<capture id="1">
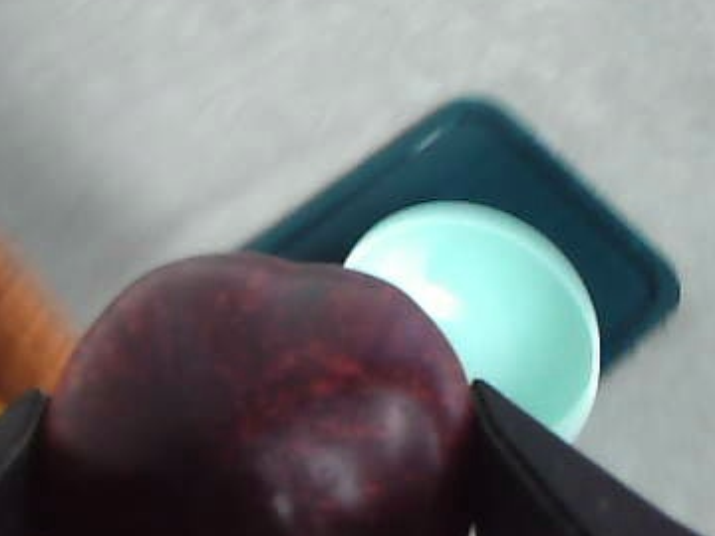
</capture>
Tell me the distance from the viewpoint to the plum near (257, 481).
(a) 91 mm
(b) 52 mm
a
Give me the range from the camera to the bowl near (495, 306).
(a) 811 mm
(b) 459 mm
b
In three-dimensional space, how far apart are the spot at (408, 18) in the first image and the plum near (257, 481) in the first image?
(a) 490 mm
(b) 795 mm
a
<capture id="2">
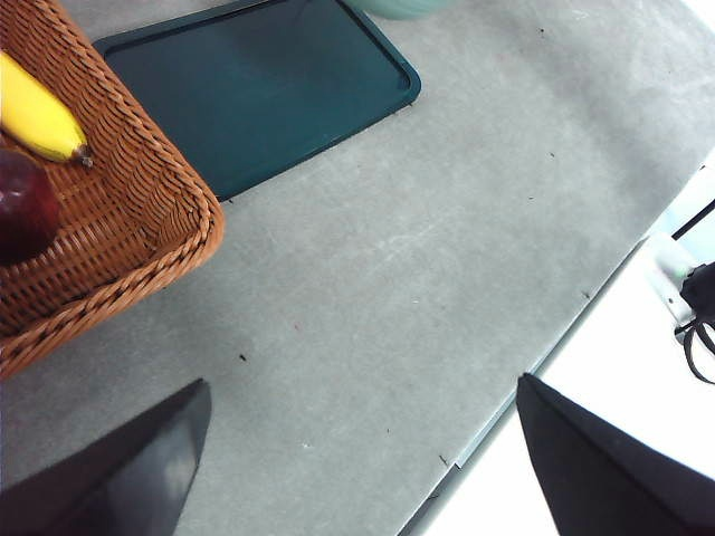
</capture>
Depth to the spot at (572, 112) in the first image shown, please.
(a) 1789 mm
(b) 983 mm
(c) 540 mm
c
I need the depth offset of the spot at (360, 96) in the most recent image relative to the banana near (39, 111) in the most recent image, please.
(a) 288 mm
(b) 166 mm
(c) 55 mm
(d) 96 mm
b
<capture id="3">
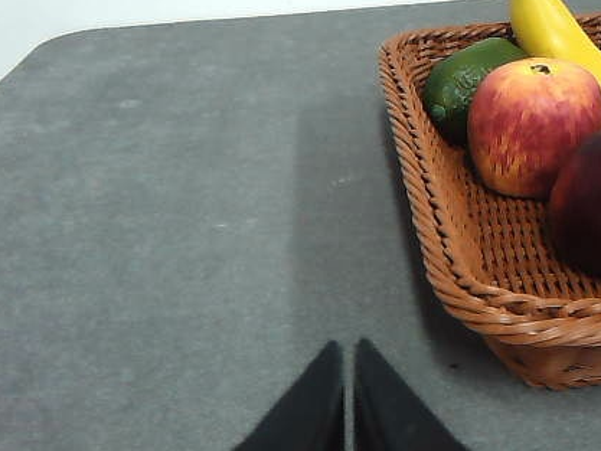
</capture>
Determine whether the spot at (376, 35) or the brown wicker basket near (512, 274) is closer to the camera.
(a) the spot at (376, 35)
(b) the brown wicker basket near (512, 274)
b
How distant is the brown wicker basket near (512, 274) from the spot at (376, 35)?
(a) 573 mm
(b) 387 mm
b
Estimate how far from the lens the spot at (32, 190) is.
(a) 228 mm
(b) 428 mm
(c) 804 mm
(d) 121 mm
b
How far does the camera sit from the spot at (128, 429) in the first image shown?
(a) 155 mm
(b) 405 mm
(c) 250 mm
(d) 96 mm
d
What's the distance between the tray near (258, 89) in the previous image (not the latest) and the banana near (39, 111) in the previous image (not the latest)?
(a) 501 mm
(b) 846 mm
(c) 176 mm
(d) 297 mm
c
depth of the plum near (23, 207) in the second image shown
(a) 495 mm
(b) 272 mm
b
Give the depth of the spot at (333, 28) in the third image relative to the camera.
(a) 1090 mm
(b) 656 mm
b
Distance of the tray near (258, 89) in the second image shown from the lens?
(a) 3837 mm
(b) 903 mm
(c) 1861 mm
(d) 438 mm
d
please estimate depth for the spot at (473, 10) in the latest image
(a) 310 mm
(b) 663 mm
b
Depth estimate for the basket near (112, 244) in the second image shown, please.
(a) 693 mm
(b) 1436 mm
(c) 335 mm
c
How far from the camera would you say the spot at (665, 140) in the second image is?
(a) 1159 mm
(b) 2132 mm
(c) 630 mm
c
